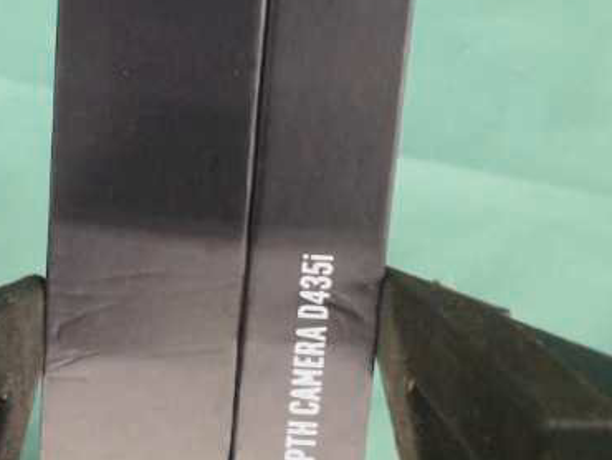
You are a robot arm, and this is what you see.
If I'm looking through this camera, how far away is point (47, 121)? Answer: Approx. 495 mm.
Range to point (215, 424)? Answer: Approx. 155 mm.
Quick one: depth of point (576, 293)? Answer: Approx. 503 mm.
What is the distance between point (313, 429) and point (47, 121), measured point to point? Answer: Approx. 370 mm.
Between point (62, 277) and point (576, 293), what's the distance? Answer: Approx. 388 mm.
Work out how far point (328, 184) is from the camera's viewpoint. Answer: Approx. 147 mm.
